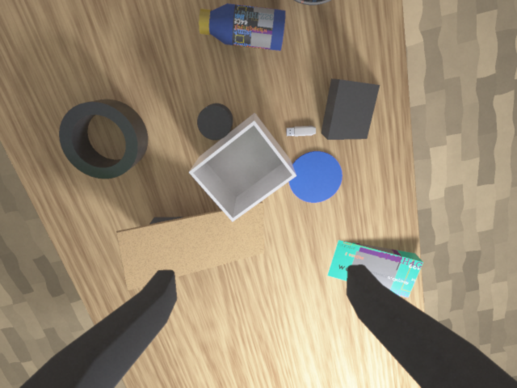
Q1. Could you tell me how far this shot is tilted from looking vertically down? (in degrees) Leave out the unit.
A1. 20

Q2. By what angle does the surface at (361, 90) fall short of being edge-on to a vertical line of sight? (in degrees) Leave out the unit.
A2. 54

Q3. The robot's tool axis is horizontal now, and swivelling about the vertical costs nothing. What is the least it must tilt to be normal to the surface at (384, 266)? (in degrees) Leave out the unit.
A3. 78

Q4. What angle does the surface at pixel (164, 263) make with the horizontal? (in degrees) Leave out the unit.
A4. 26

